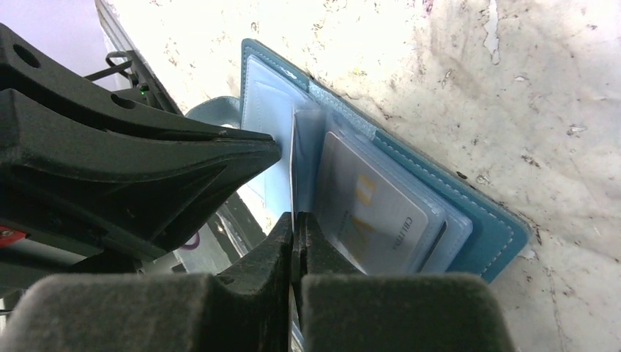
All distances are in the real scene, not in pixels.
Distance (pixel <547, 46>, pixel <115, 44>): 23.8 inches
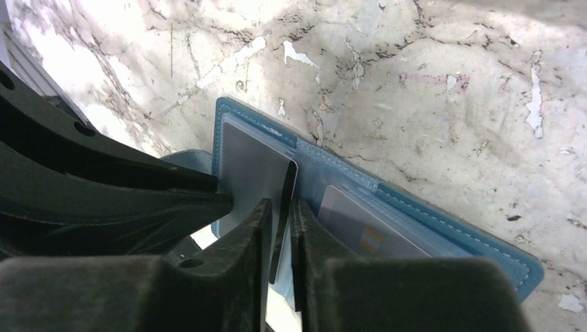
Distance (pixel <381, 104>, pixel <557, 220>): 2.5 inches
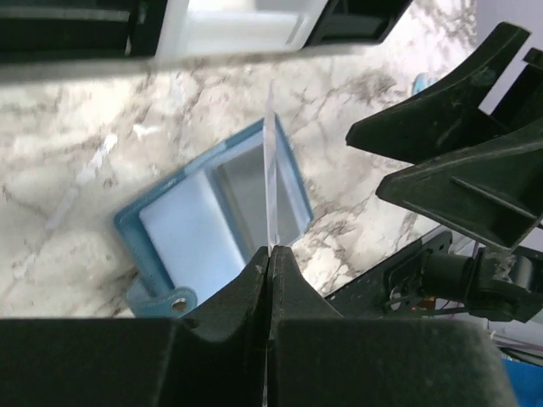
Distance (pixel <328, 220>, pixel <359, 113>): 4.8 inches
